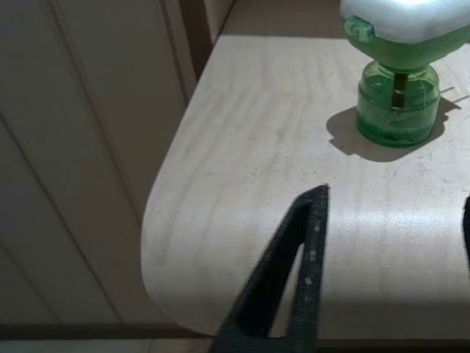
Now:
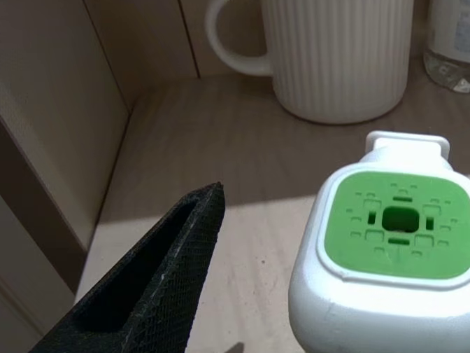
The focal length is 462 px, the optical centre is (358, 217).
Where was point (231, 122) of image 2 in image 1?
out of view
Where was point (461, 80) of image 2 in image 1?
out of view
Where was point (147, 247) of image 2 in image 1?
on the gripper
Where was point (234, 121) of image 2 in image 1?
out of view
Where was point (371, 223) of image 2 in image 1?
out of view
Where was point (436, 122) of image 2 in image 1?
hidden
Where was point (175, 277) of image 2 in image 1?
on the gripper
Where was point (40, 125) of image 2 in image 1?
out of view
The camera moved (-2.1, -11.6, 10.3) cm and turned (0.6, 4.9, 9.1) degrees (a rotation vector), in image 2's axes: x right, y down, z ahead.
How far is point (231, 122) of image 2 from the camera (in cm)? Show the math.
Match in image 1: out of view, so can't triangulate
Estimated depth ≈ 29.8 cm
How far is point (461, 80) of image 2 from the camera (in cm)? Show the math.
Match in image 1: out of view, so can't triangulate
Estimated depth ≈ 31.1 cm
